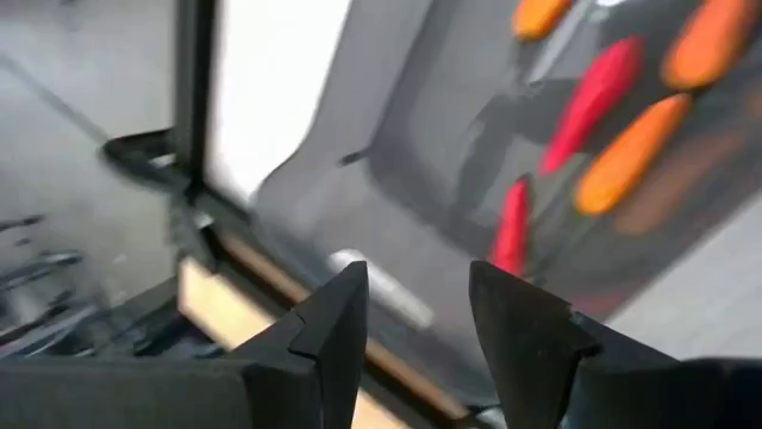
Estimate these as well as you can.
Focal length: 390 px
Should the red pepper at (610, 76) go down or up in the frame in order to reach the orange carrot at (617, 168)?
down
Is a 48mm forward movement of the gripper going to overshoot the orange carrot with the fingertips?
no
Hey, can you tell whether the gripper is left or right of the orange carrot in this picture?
left
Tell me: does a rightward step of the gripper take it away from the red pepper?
no
